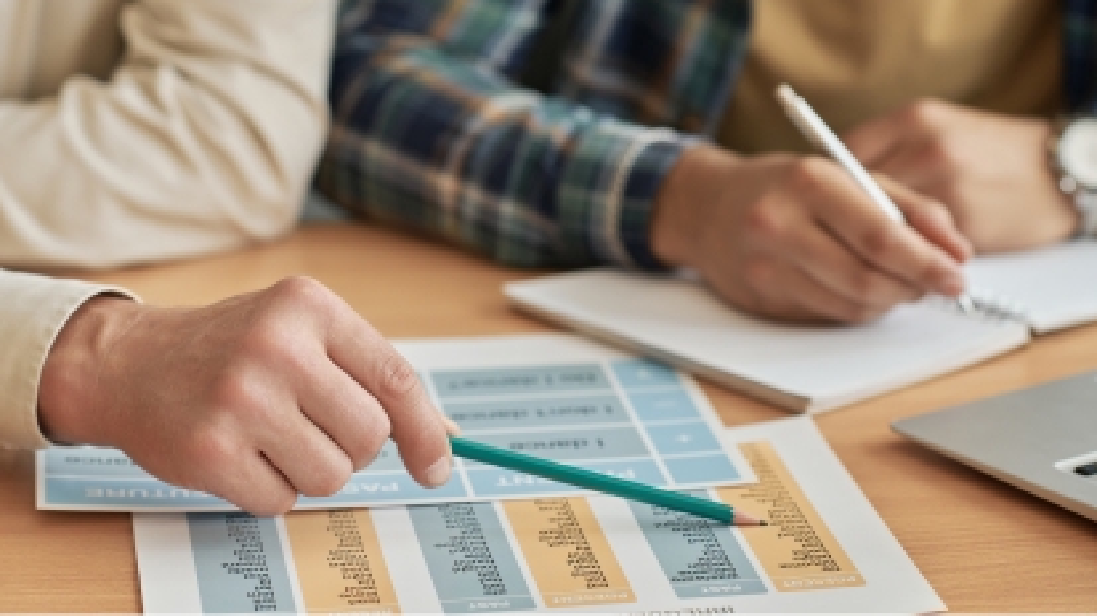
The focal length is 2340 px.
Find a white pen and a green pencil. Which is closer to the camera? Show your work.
White pen: pixel (845, 160), depth ≈ 103.8 cm
Green pencil: pixel (601, 481), depth ≈ 85.7 cm
Depths: 85.7 < 103.8
Closer: green pencil
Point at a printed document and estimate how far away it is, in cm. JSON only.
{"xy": [484, 407], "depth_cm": 94.9}
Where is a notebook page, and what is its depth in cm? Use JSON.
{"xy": [766, 343], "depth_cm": 101.0}
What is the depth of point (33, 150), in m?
1.076
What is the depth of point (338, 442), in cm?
83.5
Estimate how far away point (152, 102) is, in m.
1.110
